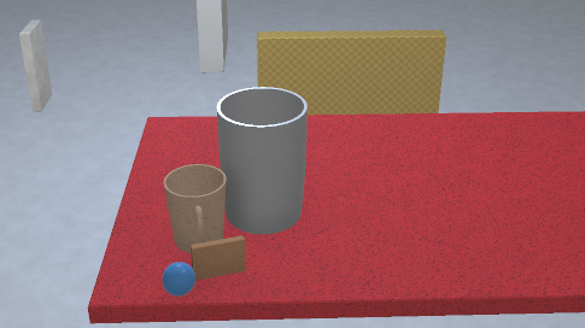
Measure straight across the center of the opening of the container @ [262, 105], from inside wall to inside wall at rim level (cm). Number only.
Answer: 12.0
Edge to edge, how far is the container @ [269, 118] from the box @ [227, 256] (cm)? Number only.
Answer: 7.2
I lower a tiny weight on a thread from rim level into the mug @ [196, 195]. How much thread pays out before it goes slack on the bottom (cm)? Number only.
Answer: 9.7
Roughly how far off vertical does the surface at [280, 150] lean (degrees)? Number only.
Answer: 0
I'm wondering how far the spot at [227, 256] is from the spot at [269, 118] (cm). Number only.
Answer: 23.6
